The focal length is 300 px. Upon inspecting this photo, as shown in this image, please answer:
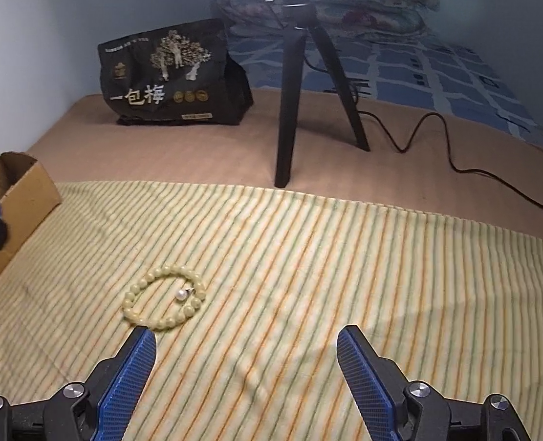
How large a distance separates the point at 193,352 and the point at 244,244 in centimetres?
9.3

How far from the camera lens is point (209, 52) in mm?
329

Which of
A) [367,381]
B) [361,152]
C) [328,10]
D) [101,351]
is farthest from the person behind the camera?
[328,10]

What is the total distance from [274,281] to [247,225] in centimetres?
6.0

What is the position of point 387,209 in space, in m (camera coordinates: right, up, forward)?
(0.101, 0.011, 0.248)

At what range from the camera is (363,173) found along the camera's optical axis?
0.296 metres

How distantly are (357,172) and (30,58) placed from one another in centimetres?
65.0

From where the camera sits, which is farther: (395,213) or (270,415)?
(395,213)

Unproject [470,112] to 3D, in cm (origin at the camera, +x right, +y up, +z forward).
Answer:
(36.4, 20.5, 43.5)

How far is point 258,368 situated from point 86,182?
30.8 cm

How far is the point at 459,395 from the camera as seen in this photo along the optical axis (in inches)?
5.26

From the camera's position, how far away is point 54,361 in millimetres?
164

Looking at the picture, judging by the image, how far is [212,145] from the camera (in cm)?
35.4

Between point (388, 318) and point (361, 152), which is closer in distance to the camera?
point (388, 318)

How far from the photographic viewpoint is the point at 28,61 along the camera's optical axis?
0.398 meters

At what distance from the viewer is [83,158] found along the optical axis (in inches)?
14.84

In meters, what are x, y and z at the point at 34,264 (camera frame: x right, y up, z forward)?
(-0.241, -0.039, 0.235)

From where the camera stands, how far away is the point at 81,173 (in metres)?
0.347

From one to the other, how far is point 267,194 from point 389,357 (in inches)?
6.76

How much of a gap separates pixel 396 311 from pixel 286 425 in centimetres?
10.0

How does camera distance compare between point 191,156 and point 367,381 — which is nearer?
point 367,381

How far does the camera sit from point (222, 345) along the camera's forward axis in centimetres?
17.4

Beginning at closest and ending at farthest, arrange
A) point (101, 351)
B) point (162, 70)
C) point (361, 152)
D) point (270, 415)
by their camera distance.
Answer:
point (270, 415) < point (101, 351) < point (361, 152) < point (162, 70)
